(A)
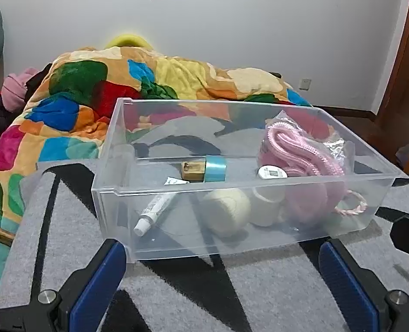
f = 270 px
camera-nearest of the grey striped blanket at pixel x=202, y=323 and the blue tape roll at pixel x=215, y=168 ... The grey striped blanket.
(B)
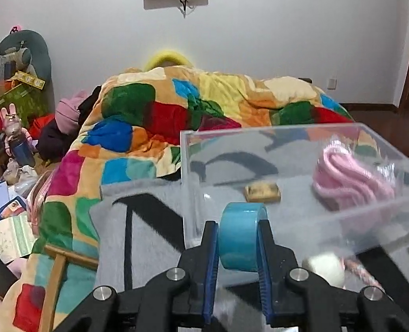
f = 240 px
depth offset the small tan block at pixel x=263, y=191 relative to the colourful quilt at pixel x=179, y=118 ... -16.6 in.
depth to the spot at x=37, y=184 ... 19.6 in.
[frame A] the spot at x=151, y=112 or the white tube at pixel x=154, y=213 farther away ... The spot at x=151, y=112.
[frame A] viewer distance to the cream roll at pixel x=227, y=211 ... 6.9 in.
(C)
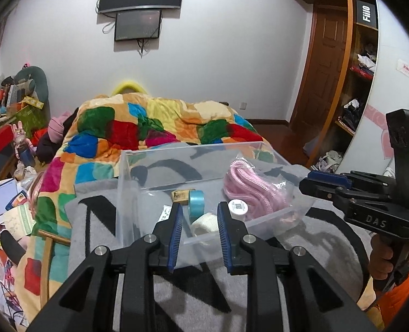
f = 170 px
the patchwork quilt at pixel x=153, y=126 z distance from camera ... 27.8 in.
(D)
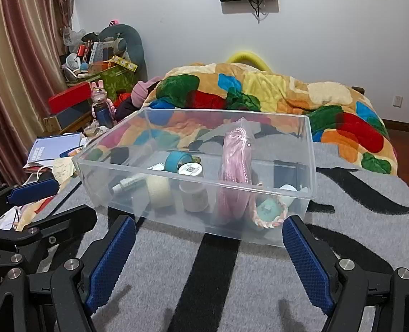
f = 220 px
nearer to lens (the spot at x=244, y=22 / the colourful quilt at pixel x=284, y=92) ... The colourful quilt at pixel x=284, y=92.
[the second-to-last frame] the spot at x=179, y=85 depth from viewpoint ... 60.0 in.
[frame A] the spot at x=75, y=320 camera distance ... 2.4 in.
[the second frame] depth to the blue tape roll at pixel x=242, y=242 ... 4.5 in.
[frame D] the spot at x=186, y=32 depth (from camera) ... 60.7 in.
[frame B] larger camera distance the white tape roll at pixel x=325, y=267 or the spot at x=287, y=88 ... The spot at x=287, y=88.
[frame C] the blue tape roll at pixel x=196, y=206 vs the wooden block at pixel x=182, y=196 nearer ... The blue tape roll.
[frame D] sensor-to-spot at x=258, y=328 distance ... 5.2 in.
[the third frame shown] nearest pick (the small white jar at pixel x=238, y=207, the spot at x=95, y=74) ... The small white jar at pixel x=238, y=207.
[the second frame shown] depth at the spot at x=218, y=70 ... 64.4 in.
